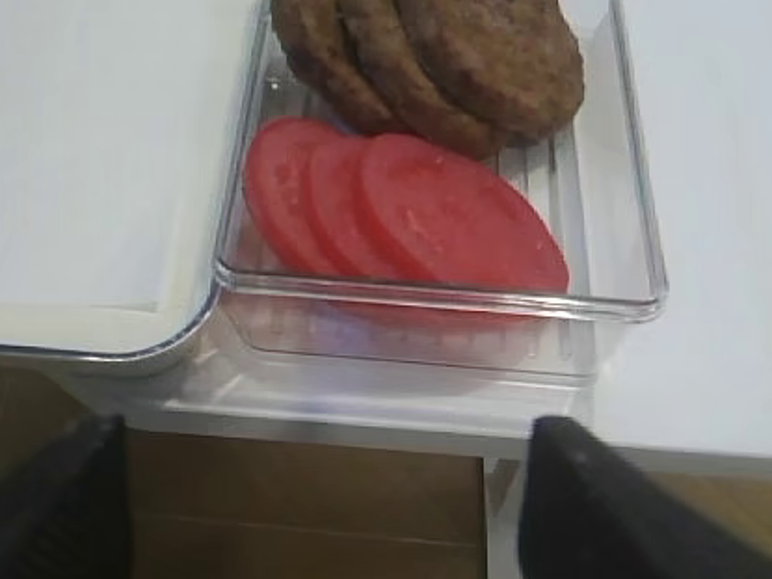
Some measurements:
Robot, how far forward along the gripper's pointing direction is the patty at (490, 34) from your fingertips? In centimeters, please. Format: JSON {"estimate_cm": 23.8}
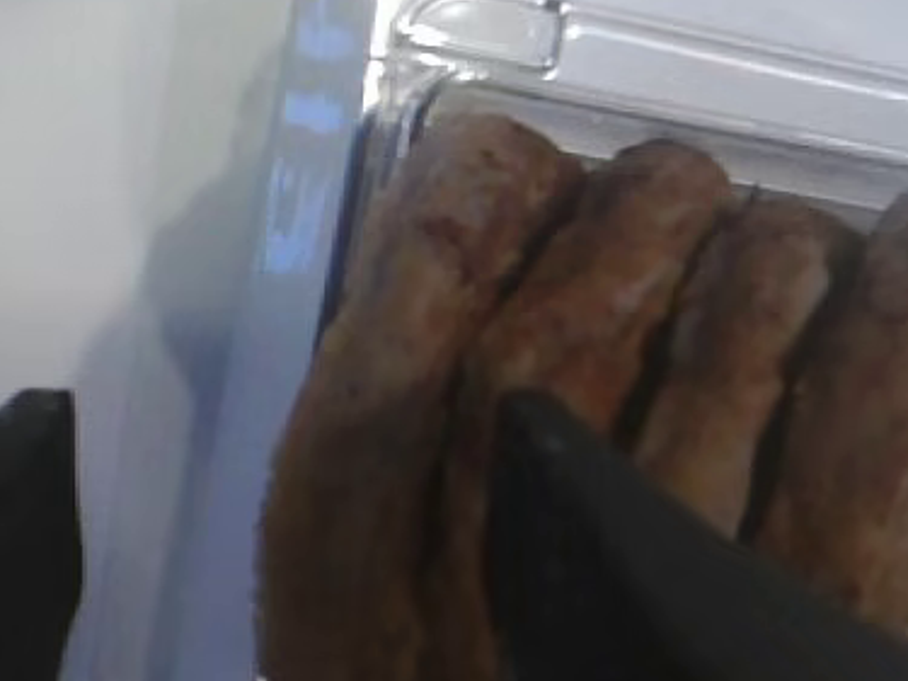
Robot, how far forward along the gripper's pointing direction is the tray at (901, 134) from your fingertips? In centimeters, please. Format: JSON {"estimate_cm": 9.8}
